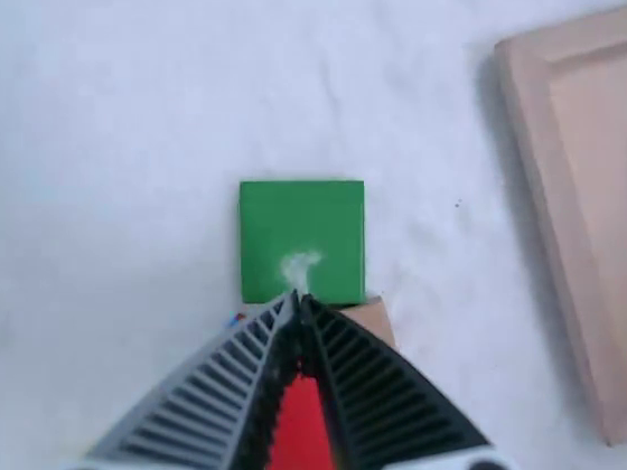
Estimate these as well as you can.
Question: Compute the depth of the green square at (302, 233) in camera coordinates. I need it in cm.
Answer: about 14.2 cm

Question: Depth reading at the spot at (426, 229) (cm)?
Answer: about 14.8 cm

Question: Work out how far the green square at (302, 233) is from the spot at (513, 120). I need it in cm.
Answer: about 6.8 cm

